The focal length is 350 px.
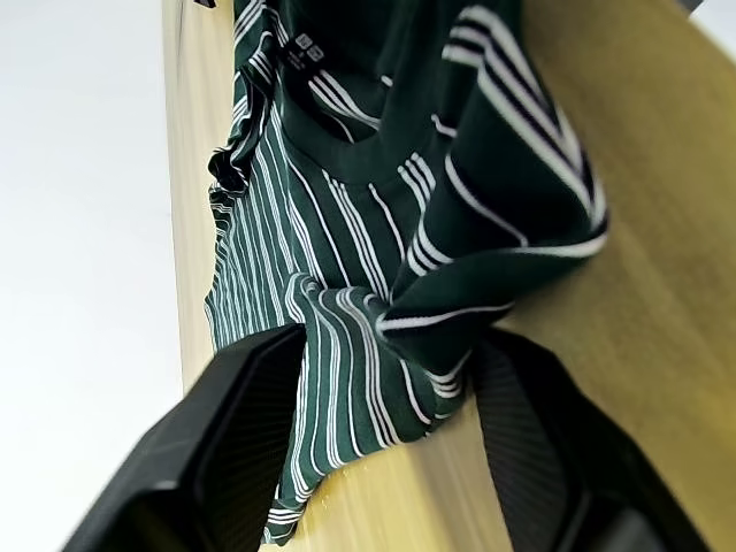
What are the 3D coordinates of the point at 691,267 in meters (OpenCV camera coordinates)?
(0.055, -0.005, 0.060)

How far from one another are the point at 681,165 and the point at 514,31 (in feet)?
0.135

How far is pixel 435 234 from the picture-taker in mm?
81

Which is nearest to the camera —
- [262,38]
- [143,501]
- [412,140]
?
[143,501]

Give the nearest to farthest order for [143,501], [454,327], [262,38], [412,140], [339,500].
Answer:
[143,501] → [454,327] → [412,140] → [339,500] → [262,38]

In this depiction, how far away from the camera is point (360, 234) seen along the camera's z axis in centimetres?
13.6

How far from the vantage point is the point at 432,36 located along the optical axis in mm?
100

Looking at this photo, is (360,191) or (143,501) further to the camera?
(360,191)

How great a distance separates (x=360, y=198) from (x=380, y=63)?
1.87 inches

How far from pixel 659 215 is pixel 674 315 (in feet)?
0.061

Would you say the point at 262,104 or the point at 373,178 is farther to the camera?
the point at 262,104

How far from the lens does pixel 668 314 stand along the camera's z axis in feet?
0.207

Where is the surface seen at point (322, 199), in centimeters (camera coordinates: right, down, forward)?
(-2.3, -4.4, 15.4)

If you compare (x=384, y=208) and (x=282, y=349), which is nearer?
(x=282, y=349)

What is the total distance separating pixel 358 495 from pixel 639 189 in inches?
5.81

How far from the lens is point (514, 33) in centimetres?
7.0

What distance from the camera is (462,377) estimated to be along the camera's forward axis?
0.091 metres

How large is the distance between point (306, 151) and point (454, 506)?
0.153 metres

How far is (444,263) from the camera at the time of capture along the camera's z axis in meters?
0.080

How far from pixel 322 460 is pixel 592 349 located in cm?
12.3

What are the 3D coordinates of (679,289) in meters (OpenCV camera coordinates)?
(0.054, -0.002, 0.062)

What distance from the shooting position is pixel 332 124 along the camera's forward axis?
0.481ft

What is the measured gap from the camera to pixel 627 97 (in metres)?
0.069
